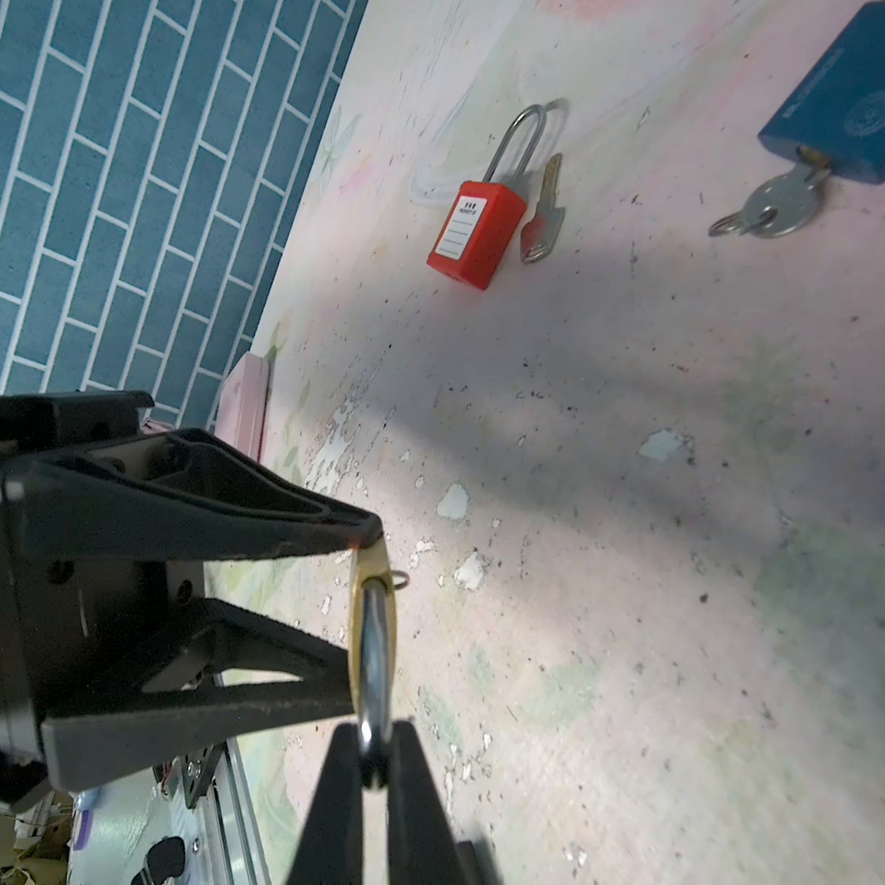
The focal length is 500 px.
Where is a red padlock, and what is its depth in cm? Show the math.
Pixel: (487, 210)
Edge pixels: (475, 181), (526, 205)
Size in the image = sqrt((526 - 475)**2 + (205 - 181)**2) = 56 px
Actual size ~ 3.0 cm
Distance = focal length * actual size / size in the image = 500 * 3.0 / 56 = 26.8 cm
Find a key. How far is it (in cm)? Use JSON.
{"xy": [787, 200], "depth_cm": 14.8}
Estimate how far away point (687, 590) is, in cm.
15.1
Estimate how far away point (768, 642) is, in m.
0.13
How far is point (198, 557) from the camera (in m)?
0.11
